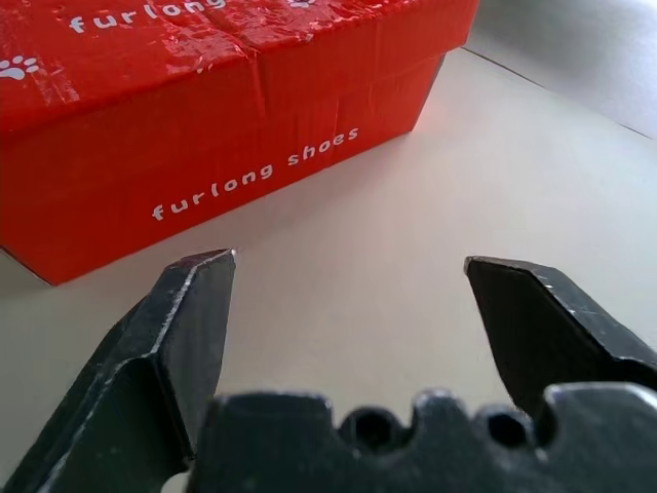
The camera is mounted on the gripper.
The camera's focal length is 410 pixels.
Along the camera's viewing axis, the spot at x=573, y=133 is 246 mm out.
From the lens, the spot at x=343, y=160 is about 222 mm away.
The scene depth at the spot at x=52, y=39 is 131 mm.
